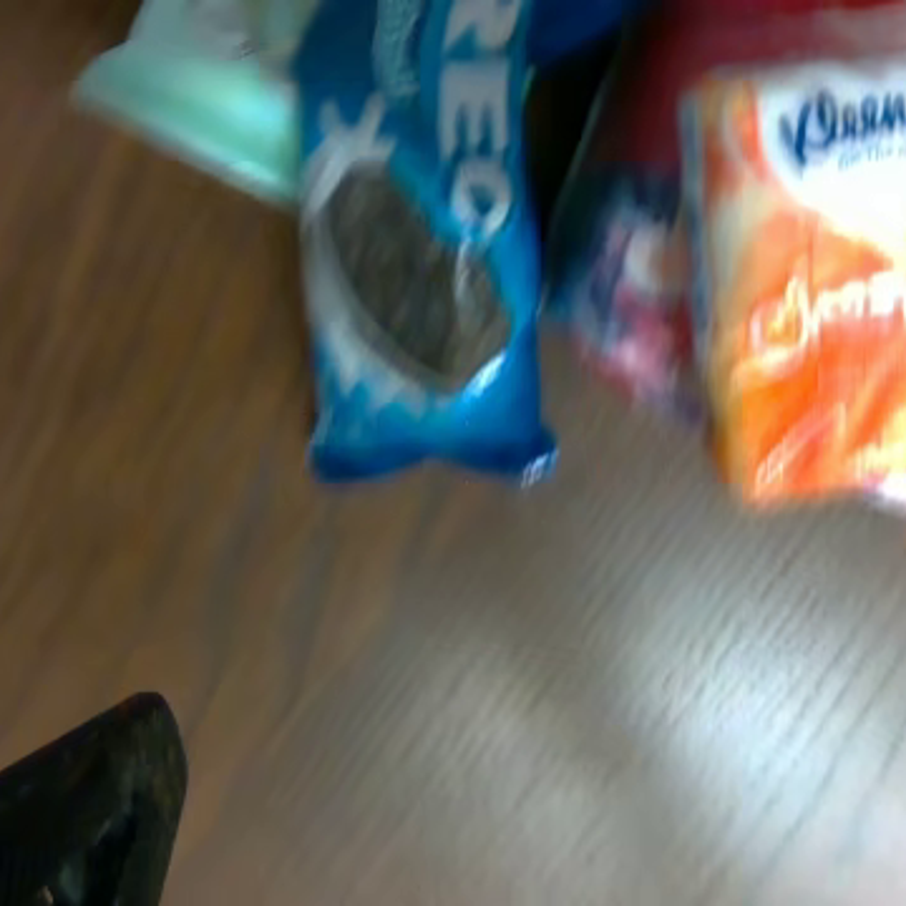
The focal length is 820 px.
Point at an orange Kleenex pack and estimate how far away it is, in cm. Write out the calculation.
Location: (859, 159)
Edge pixels: (853, 61), (887, 477)
Apparent size = sqrt((887 - 853)^2 + (477 - 61)^2) = 417 px
True size: about 7.0 cm
Depth = focal length * true size / apparent size = 820 * 7.0 / 417 = 13.8 cm
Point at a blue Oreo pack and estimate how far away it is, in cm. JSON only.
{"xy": [421, 280], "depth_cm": 16.4}
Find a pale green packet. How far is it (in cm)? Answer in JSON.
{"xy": [192, 86], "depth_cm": 16.5}
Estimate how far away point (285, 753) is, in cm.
23.5
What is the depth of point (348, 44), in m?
0.148
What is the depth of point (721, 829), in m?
0.261
